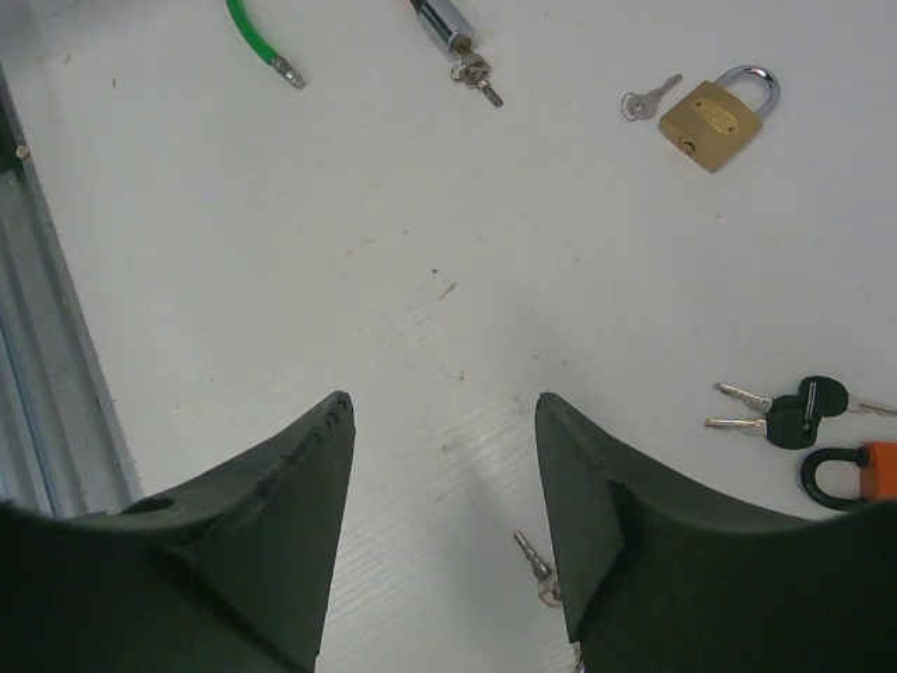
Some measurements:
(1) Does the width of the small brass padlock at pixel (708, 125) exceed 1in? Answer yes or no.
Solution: Yes
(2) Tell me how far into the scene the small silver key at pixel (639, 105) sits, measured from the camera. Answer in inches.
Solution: Around 14.3in.
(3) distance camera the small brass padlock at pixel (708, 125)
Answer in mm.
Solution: Looks like 334mm.
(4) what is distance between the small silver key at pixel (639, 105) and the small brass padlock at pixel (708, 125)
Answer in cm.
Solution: Roughly 4.9cm in a straight line.
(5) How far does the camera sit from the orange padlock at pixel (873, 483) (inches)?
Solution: About 10.8in from the camera.
